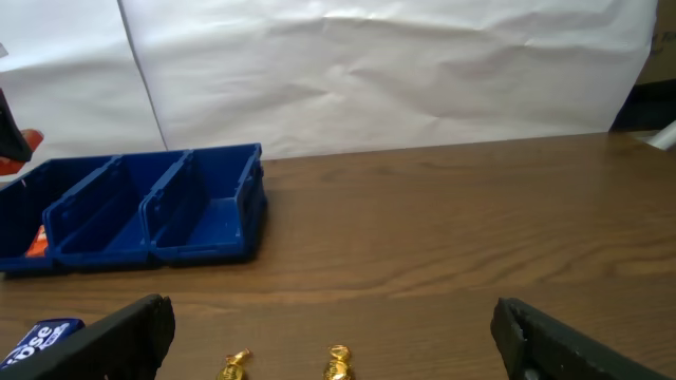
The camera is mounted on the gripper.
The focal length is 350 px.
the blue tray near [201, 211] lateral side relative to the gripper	left
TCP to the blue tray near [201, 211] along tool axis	32.1 centimetres
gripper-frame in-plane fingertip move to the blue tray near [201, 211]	left by 18.8 centimetres, down by 16.9 centimetres
